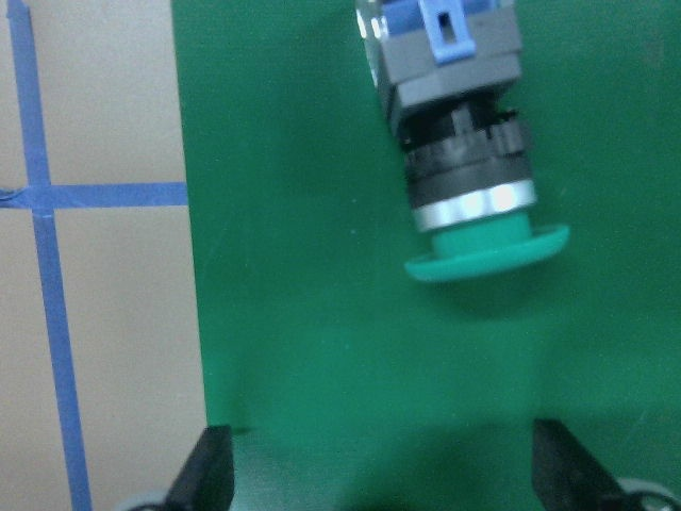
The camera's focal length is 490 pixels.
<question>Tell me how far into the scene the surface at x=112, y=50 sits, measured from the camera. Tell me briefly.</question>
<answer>Somewhere near 204 millimetres.</answer>
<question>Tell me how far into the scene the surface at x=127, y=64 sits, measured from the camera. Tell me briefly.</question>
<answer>Somewhere near 205 millimetres.</answer>
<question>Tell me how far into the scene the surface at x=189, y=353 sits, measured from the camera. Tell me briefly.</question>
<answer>Somewhere near 223 millimetres.</answer>
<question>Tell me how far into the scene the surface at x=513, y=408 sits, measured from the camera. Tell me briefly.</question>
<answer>Somewhere near 147 millimetres.</answer>
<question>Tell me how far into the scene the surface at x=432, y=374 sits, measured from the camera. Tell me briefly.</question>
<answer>Somewhere near 147 millimetres.</answer>
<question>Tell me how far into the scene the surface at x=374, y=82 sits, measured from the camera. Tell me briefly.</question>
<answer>Somewhere near 135 millimetres.</answer>
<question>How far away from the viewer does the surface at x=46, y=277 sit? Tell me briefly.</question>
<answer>Somewhere near 221 millimetres.</answer>
